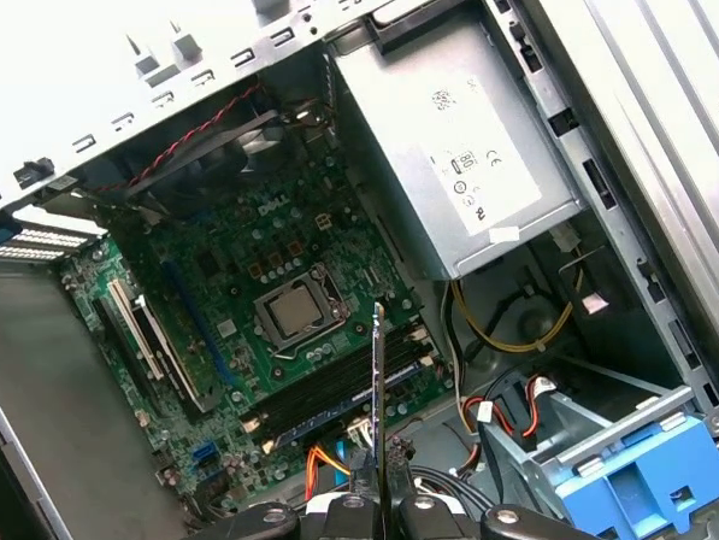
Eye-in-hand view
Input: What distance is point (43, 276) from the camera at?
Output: 366 mm.
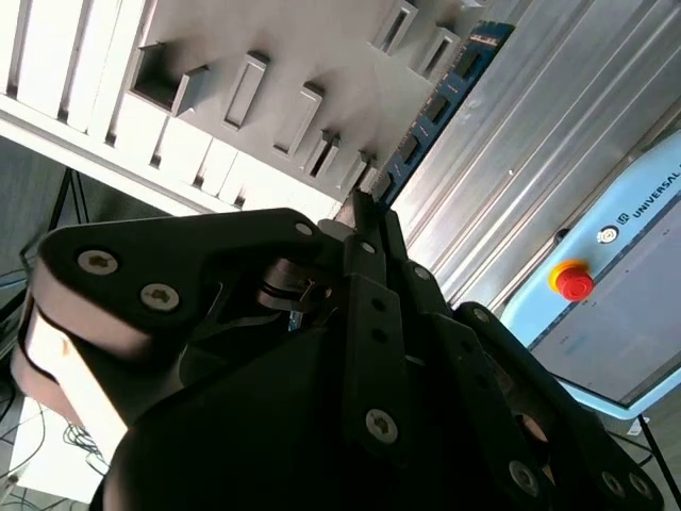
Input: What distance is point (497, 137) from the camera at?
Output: 352 mm.
